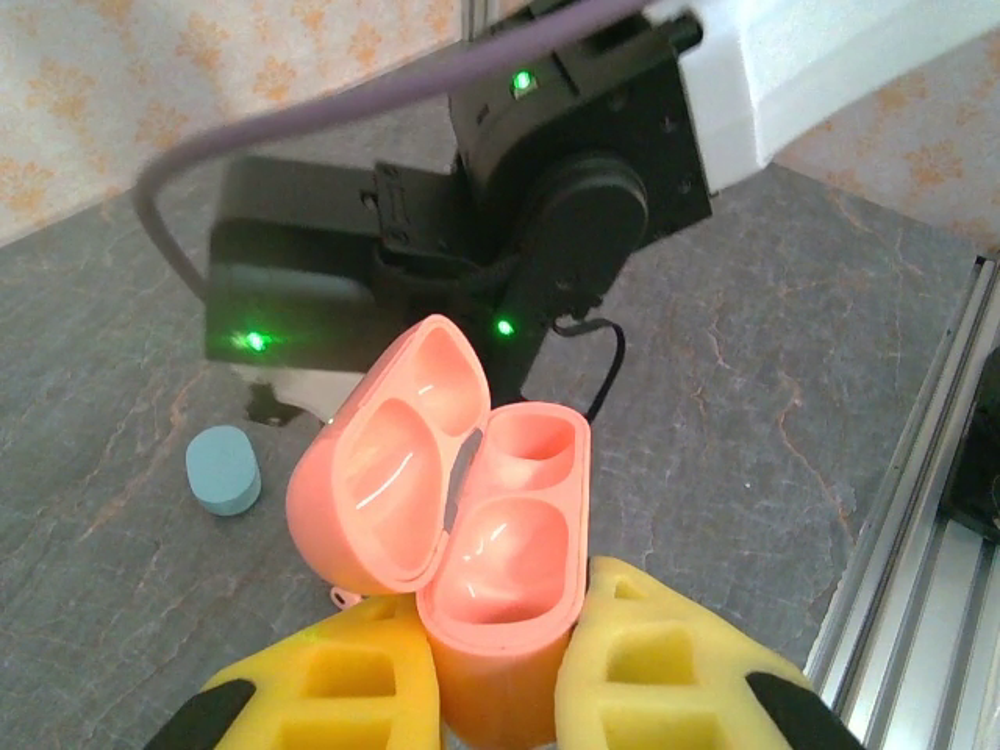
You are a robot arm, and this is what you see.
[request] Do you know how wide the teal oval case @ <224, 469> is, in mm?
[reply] ~41 mm
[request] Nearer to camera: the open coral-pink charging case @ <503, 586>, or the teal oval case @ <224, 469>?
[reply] The open coral-pink charging case
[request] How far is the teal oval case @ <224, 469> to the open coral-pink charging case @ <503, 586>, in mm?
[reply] ~352 mm
